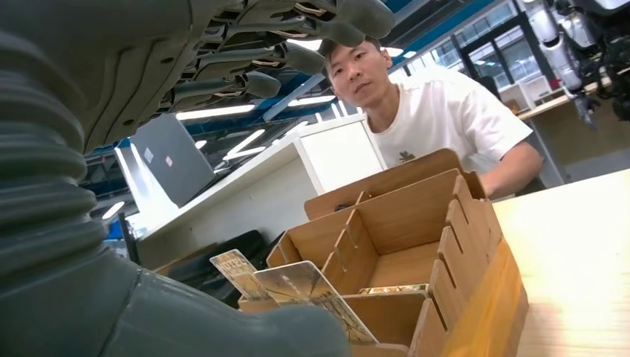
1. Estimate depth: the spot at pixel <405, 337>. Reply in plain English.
16.7 cm or so.
